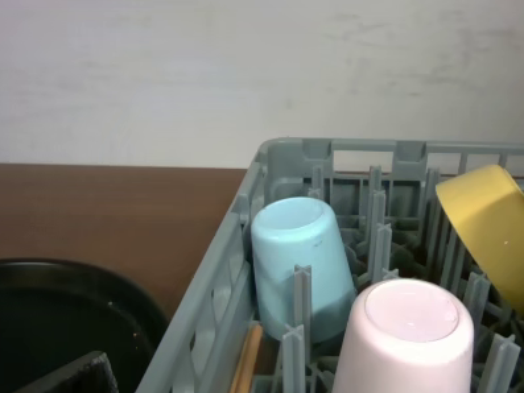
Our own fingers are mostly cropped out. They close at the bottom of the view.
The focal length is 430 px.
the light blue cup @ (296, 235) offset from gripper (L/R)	Left: 1.4 centimeters.
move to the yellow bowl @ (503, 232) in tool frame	Right: 12.0 centimeters, down: 5.2 centimeters and forward: 17.7 centimeters.
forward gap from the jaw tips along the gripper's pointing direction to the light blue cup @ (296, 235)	16.8 centimeters.
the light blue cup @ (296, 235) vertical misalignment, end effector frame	Down: 4.9 centimeters.
